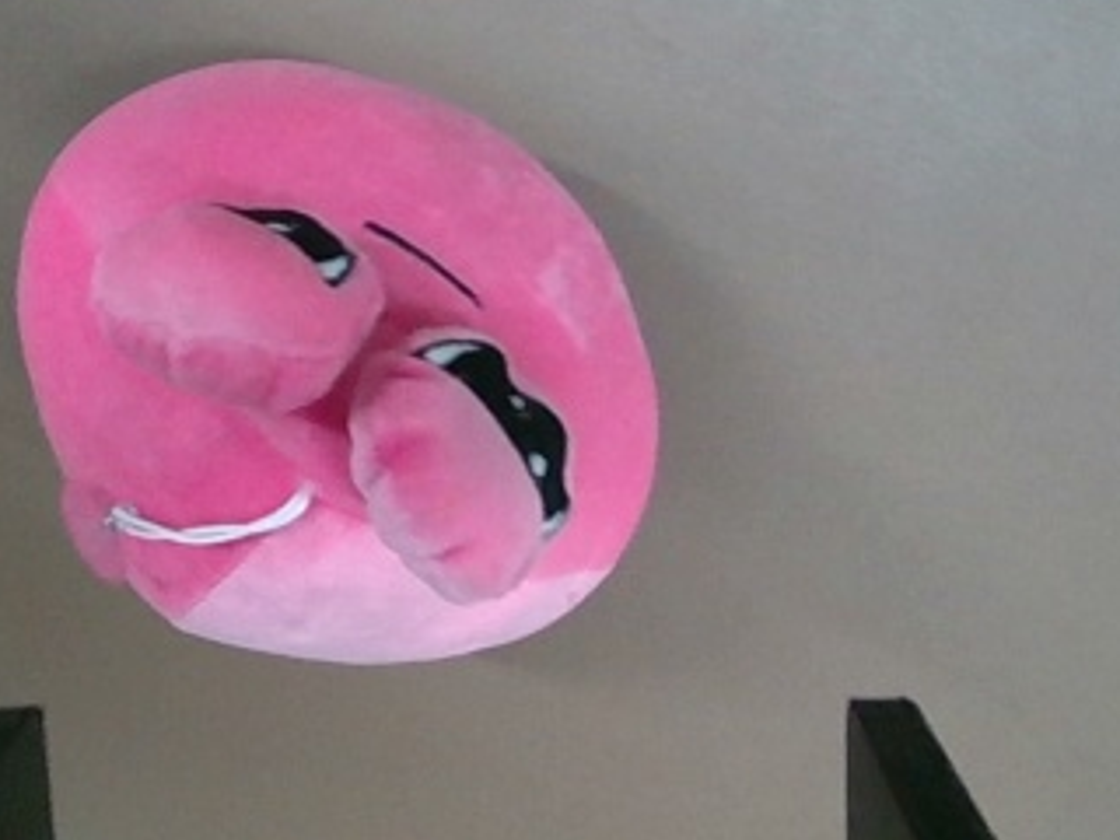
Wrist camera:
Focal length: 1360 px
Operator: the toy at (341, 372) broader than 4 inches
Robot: yes
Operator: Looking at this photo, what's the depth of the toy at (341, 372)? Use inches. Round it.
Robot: about 11 inches
